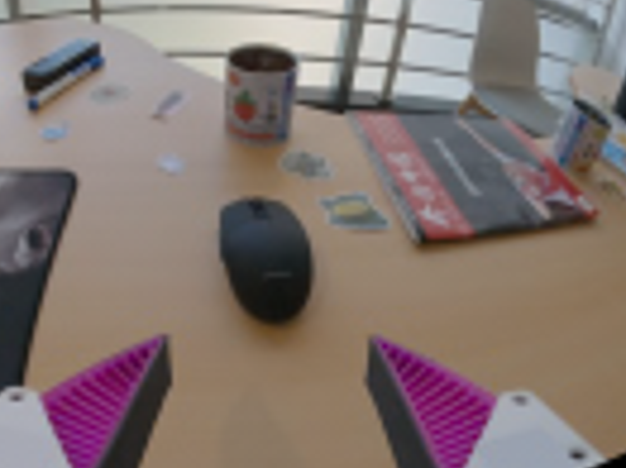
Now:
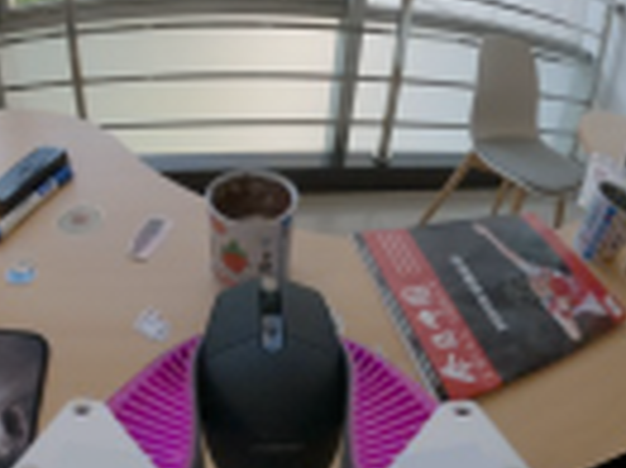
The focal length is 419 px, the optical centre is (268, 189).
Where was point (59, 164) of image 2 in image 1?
[93, 52]
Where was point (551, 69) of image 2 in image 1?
[556, 31]
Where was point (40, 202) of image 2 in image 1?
[74, 81]
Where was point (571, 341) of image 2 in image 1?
[540, 218]
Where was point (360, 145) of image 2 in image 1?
[365, 84]
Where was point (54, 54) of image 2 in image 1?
out of view
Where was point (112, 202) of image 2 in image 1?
[138, 82]
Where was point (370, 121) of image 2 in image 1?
[375, 62]
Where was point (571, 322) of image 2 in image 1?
[541, 204]
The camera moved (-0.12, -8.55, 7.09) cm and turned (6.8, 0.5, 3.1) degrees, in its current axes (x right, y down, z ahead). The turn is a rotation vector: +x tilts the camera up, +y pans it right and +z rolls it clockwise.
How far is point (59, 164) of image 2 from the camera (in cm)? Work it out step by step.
Same point in image 1: (93, 52)
Lens distortion: too large to triangulate
Depth by eye ~ 48.3 cm
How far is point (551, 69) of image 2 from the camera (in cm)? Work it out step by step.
Same point in image 1: (556, 31)
Lens distortion: too large to triangulate
Depth by eye ~ 176.0 cm
